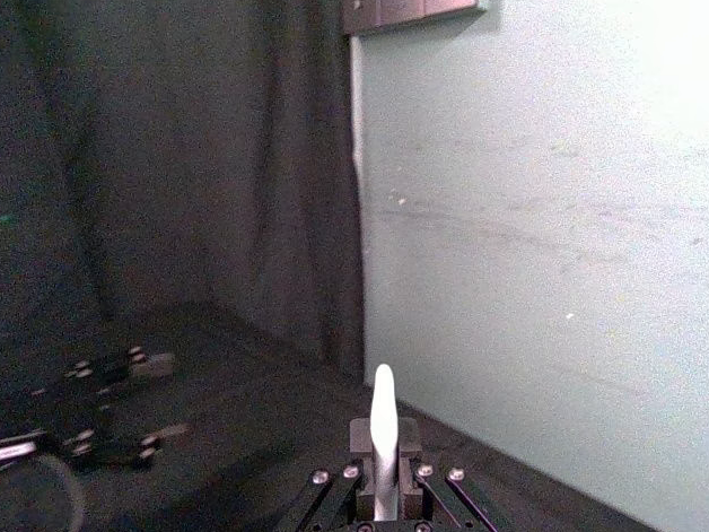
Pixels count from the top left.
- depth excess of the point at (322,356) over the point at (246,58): 0.208 m
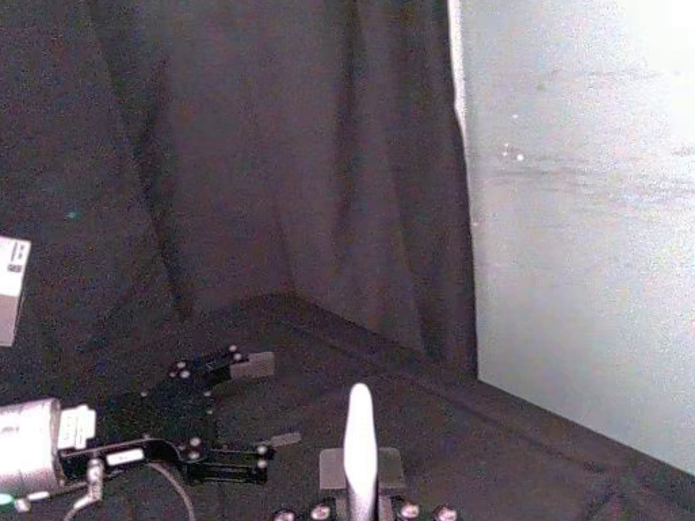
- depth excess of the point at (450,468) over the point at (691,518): 0.077 m
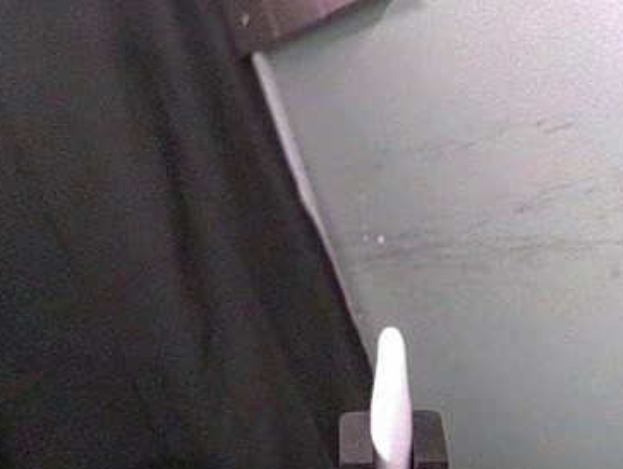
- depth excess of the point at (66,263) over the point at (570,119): 0.191 m
